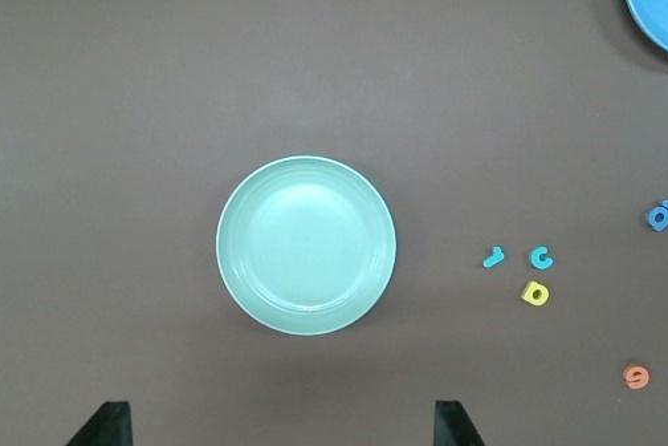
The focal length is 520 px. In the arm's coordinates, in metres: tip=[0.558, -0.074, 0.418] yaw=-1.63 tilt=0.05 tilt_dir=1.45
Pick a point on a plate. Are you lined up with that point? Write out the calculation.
Plate: pixel (305, 238)
Going straight down, the gripper lands at: (325, 241)
Error right in the picture ≈ -0.022 m
Error up in the picture ≈ 0.004 m
Picture right, in the arm's axes = (cos(yaw), sin(yaw)) = (cos(-1.63), sin(-1.63)) = (-0.059, -0.998)
Picture up, in the arm's axes = (-sin(yaw), cos(yaw)) = (0.998, -0.059)
Move = error right * picture right + error up * picture up = -0.022 * (-0.059, -0.998) + 0.004 * (0.998, -0.059) = (0.005, 0.022) m
Target = tip + move = (0.558, -0.074) + (0.005, 0.022) = (0.563, -0.052) m
Length of the move = sqrt(0.005^2 + 0.022^2) = 0.023 m
Lined up (within 0.02 m)? 0.023 >= 0.02, so no
